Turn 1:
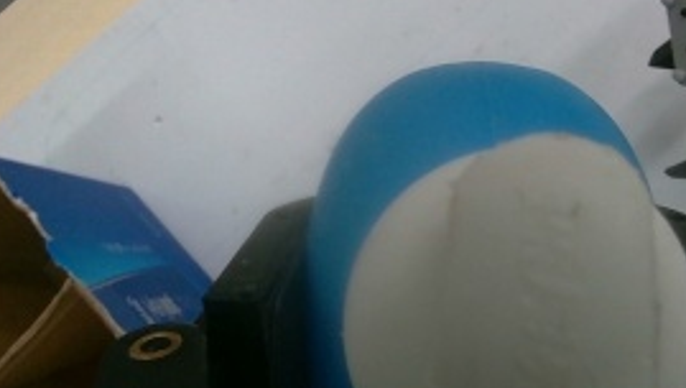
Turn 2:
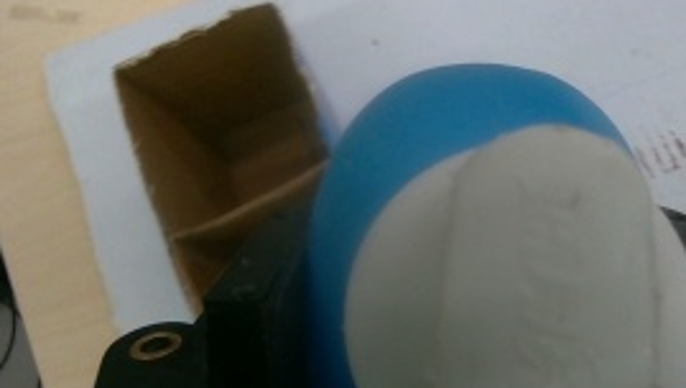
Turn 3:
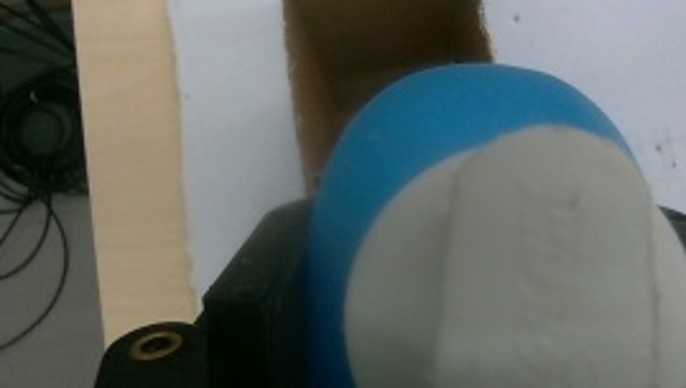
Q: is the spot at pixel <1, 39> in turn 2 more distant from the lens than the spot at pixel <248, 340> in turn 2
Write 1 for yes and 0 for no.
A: 1
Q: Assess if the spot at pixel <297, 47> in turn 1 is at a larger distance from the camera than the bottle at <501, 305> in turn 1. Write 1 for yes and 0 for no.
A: 1
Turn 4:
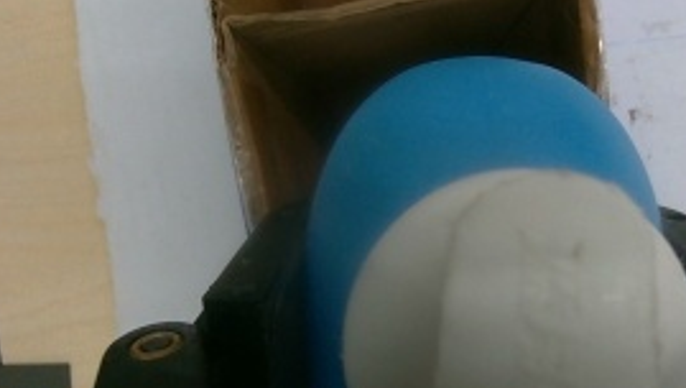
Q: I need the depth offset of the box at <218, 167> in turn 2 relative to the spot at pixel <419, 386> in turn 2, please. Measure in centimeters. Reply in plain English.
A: The depth of the box at <218, 167> in turn 2 exceeds that of the spot at pixel <419, 386> in turn 2 by 38.4cm.
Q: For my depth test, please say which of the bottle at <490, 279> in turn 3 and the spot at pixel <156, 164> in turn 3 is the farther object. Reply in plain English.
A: Of the bottle at <490, 279> in turn 3 and the spot at pixel <156, 164> in turn 3, the one with the larger depth is the spot at pixel <156, 164> in turn 3.
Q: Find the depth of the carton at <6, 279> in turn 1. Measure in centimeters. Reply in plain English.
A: The carton at <6, 279> in turn 1 appears at a camera distance of 44.0cm.
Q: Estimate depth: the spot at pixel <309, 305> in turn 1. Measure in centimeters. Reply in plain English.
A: The distance between the lens and the spot at pixel <309, 305> in turn 1 is 8.4cm.
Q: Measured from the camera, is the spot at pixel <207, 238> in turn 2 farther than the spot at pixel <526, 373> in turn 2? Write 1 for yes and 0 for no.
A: 1
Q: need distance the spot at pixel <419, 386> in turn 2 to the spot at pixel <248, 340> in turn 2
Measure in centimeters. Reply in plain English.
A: The spot at pixel <419, 386> in turn 2 and the spot at pixel <248, 340> in turn 2 sit about 2.3cm from each other.
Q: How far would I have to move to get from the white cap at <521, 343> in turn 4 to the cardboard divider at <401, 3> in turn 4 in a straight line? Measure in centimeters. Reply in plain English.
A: The estimated distance from the cardboard divider at <401, 3> in turn 4 to the white cap at <521, 343> in turn 4 is 11.1cm.
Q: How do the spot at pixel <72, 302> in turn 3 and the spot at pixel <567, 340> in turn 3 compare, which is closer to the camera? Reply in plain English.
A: For the spot at pixel <72, 302> in turn 3 versus the spot at pixel <567, 340> in turn 3, closer to the camera is the spot at pixel <567, 340> in turn 3.
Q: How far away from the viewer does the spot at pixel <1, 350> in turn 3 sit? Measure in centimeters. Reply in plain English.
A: The spot at pixel <1, 350> in turn 3 sits 123.4cm from the camera.
